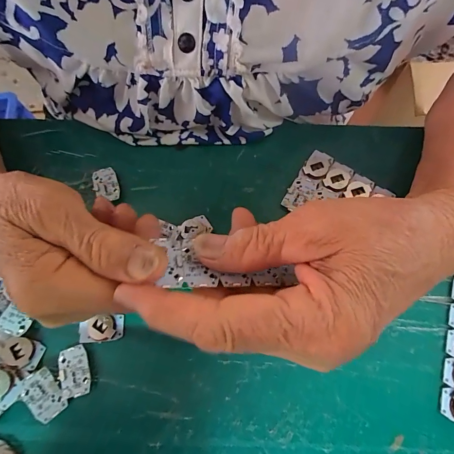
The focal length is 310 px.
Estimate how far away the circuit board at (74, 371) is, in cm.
19.6
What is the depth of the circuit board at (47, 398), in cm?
18.9
